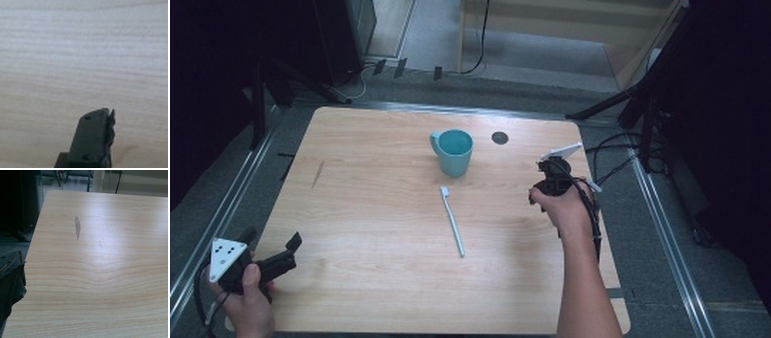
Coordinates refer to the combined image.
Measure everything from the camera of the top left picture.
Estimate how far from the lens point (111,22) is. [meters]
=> 0.185 meters
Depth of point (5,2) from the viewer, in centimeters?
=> 19.9 centimeters
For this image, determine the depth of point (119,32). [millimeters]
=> 183 millimeters
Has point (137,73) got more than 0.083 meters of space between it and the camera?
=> yes
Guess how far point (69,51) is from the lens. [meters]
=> 0.188 meters
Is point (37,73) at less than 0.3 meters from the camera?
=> yes
